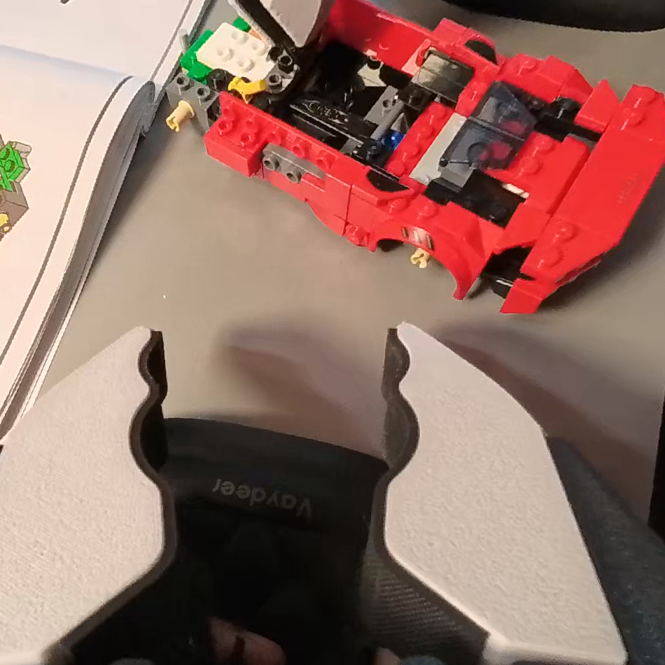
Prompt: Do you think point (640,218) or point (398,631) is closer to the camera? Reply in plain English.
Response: Point (398,631).

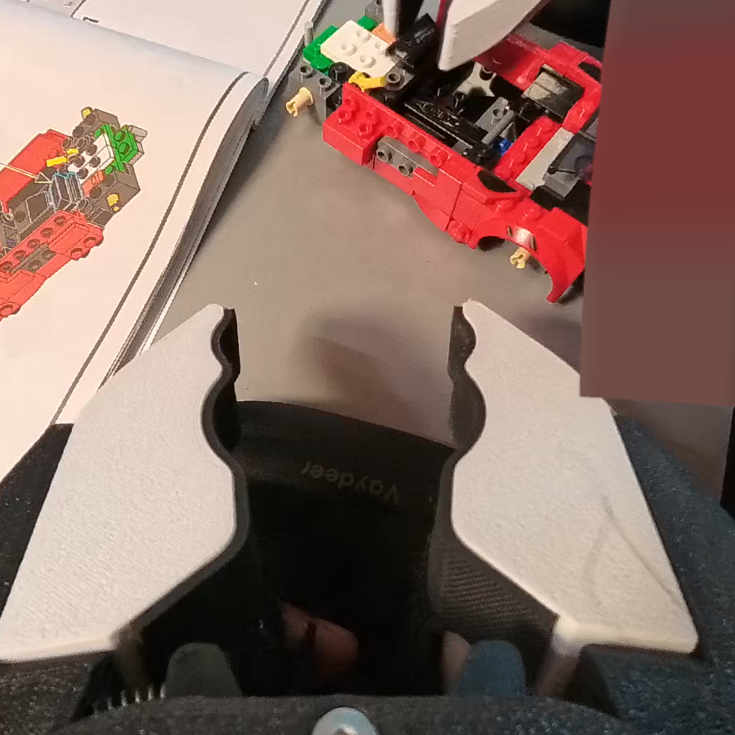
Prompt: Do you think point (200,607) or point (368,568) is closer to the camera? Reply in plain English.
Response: Point (200,607).

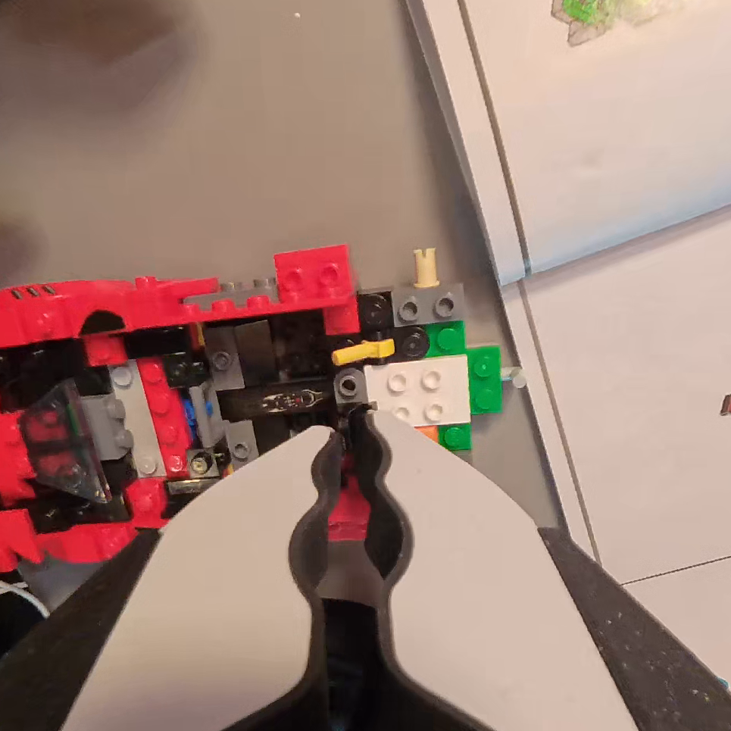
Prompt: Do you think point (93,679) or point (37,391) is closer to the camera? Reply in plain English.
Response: Point (93,679).

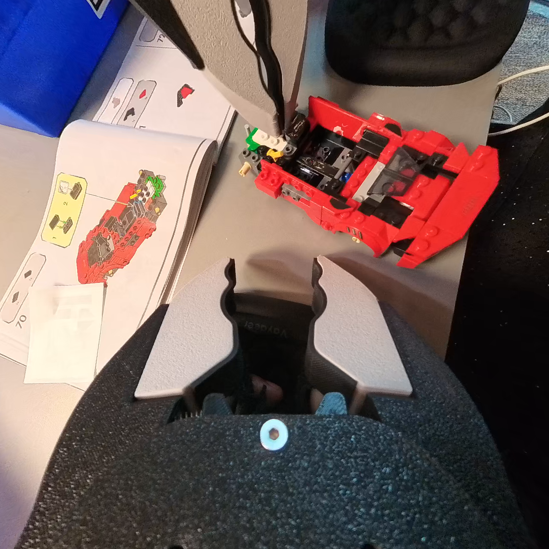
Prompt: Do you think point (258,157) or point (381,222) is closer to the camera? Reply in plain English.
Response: Point (381,222).

